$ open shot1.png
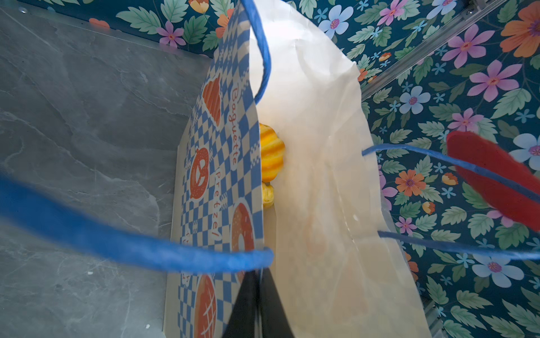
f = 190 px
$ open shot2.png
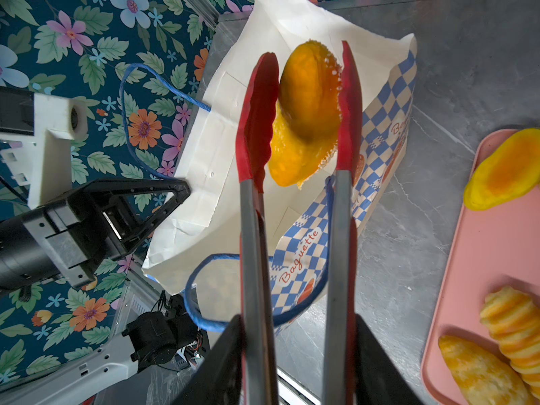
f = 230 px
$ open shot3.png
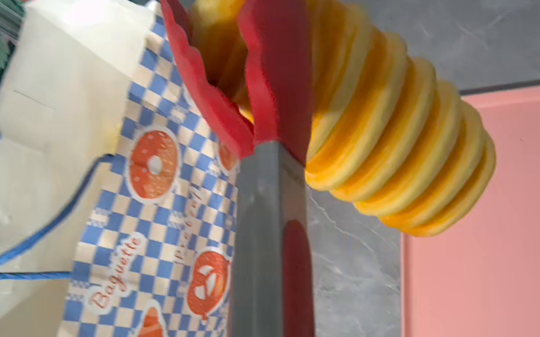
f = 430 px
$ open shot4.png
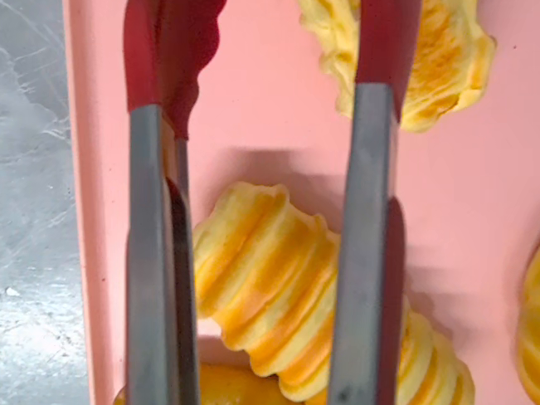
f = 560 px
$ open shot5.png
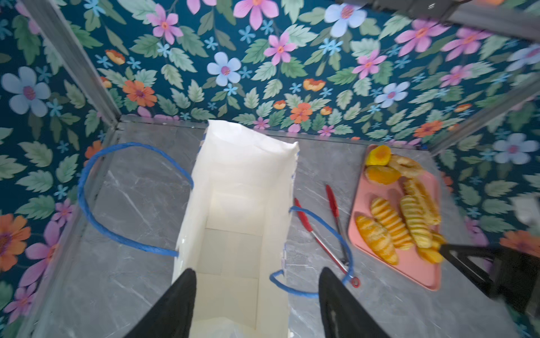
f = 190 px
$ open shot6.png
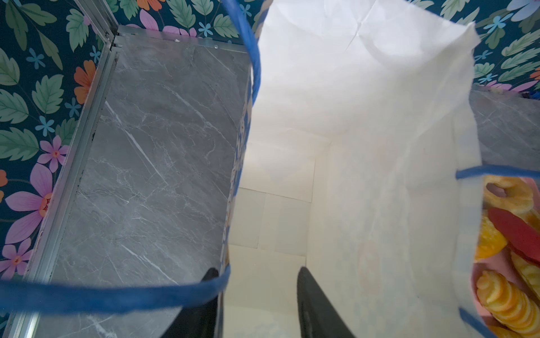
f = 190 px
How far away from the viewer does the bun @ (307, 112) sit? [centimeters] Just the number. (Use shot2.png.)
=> 13.3
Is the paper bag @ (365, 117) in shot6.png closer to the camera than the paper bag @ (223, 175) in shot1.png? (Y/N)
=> N.
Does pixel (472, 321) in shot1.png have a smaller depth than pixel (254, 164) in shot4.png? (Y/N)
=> N.
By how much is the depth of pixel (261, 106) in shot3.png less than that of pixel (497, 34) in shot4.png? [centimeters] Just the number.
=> 13.3
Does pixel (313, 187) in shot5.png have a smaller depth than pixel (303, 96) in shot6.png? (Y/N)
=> N.
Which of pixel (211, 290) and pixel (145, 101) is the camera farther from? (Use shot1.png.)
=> pixel (145, 101)
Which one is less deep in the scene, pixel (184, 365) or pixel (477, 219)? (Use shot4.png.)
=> pixel (184, 365)
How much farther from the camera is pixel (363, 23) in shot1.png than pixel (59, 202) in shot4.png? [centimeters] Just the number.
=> 22.8
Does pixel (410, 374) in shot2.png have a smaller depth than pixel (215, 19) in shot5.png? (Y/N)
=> Y.
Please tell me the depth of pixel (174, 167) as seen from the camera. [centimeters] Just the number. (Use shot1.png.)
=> 34.8
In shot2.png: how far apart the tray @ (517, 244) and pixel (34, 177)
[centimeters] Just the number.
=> 53.7
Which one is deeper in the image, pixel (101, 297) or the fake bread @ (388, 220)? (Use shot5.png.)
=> fake bread @ (388, 220)
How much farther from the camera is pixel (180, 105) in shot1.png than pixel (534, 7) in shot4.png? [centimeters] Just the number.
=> 15.3
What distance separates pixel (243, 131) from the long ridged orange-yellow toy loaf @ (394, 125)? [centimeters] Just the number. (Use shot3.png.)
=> 5.6
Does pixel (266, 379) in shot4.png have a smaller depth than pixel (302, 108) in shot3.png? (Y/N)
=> N.
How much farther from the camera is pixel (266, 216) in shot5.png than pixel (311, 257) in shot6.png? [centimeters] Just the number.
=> 17.8
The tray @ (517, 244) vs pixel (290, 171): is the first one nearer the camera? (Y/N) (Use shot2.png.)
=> N.
